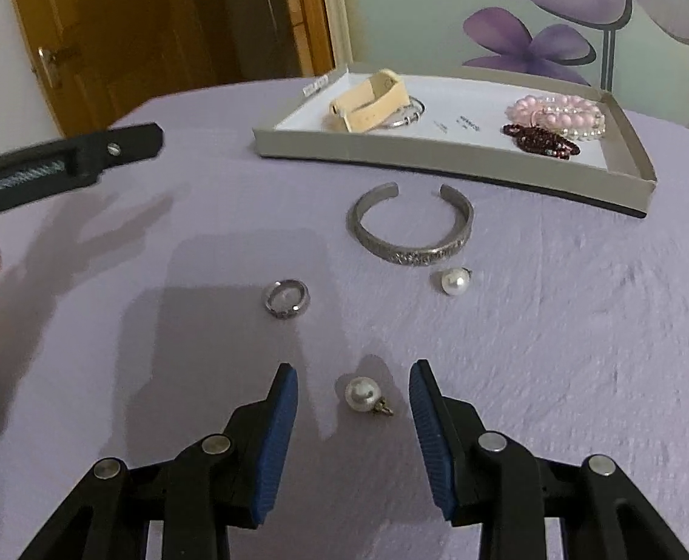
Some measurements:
The surface at column 399, row 286 or the surface at column 627, row 442, farther from camera?
A. the surface at column 627, row 442
B. the surface at column 399, row 286
B
Determine whether the surface at column 290, row 463 is positioned at a distance of less than 0.3 metres from the camera.
A. No
B. Yes
B
Which is closer to the camera if you compare the surface at column 248, row 192 and the surface at column 578, row 468?
A. the surface at column 248, row 192
B. the surface at column 578, row 468
B
Work out whether the surface at column 572, row 42 or the surface at column 113, row 99 is the more distant one.
A. the surface at column 113, row 99
B. the surface at column 572, row 42
A
